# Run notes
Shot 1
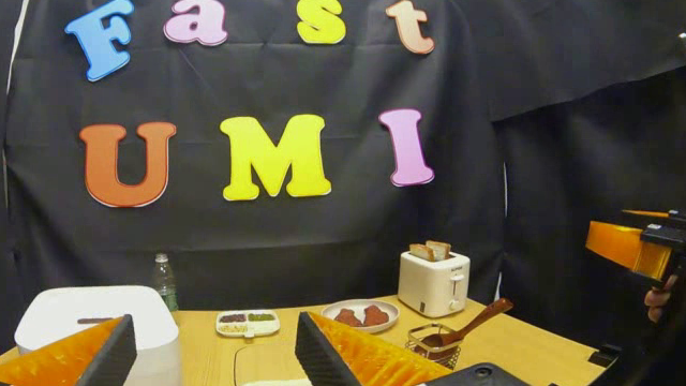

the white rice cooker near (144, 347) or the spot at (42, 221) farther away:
The spot at (42, 221).
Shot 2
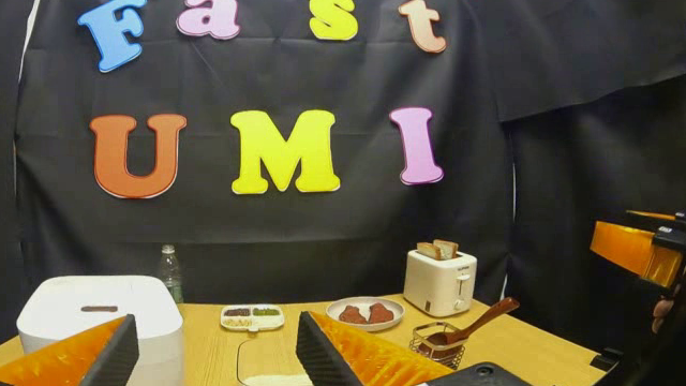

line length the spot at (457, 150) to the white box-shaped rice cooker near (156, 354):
105 centimeters.
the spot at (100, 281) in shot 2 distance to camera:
48 centimeters.
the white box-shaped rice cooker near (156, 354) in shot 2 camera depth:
32 centimeters.
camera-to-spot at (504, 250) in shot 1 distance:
108 centimeters.
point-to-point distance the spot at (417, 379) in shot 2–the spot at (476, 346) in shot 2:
61 centimeters.
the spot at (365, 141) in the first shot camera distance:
108 centimeters.
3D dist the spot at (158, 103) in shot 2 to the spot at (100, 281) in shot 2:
65 centimeters.
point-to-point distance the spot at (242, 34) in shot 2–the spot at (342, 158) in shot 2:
55 centimeters.
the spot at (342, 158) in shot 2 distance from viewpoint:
105 centimeters.
